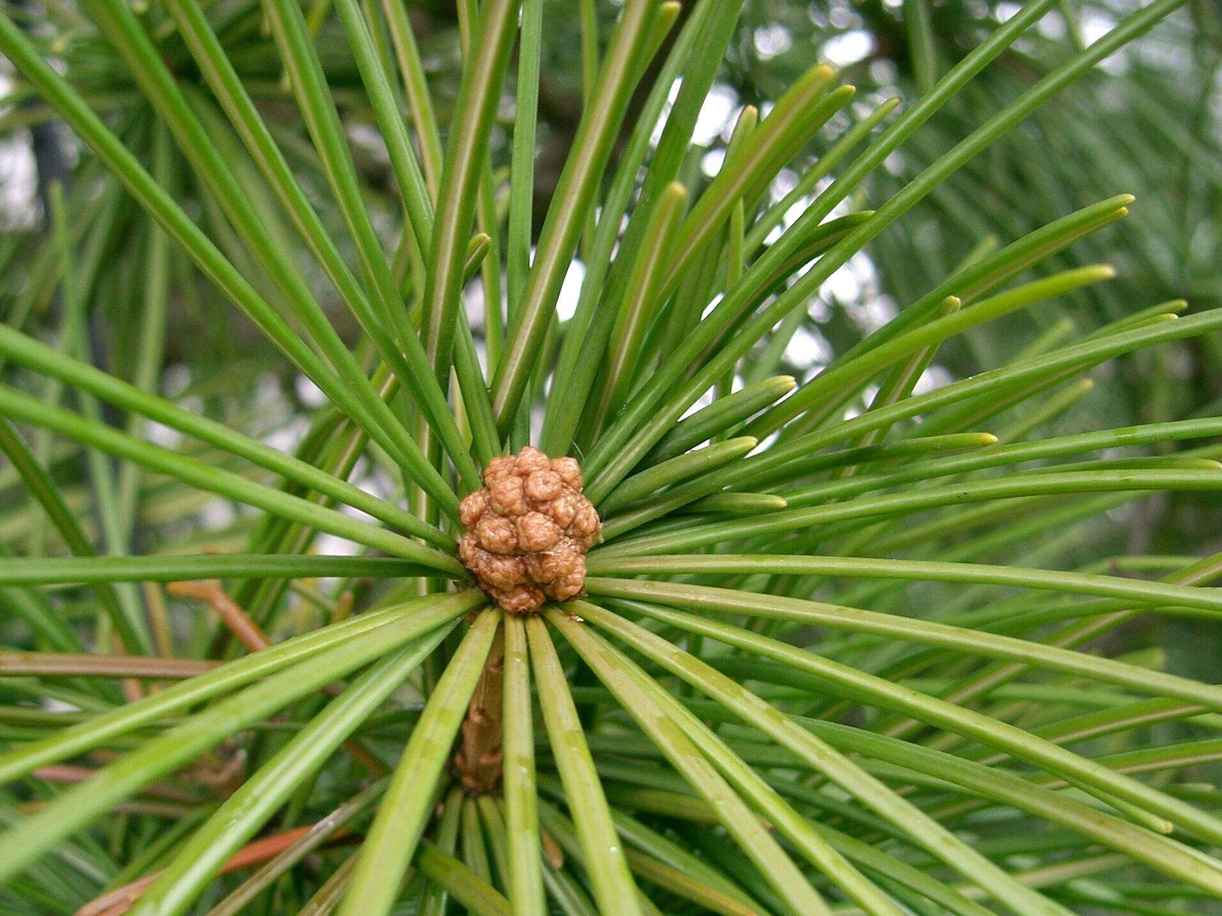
Query: What's the distance to pixel <787, 479> from the camera position?
Result: 13.7 cm
Query: What is the direct line distance between pixel <594, 583> and the immature pine cone at <528, 530>?
Result: 1.2 cm
Query: What's the camera's distance to the immature pine cone?
Result: 12.8 cm
Query: What is the distance between the camera and pixel <705, 495>?
Result: 13.9 cm
